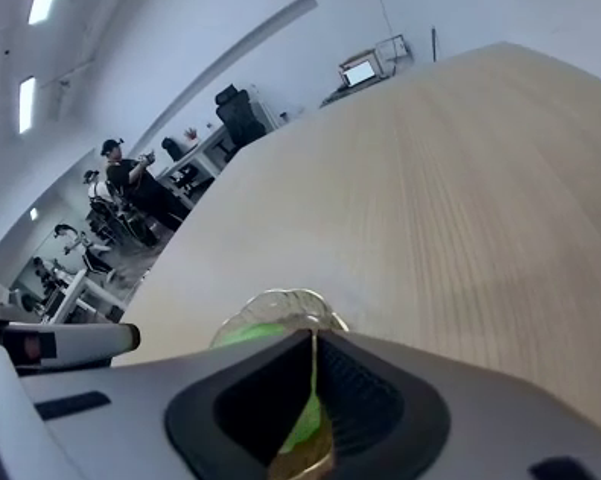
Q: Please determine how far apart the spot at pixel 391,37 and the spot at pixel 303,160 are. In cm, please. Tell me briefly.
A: Looks like 248.9 centimetres.
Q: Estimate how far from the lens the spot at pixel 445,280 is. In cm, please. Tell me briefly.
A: Around 16.4 centimetres.
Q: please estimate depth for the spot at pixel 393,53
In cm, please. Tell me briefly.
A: About 184.0 centimetres.
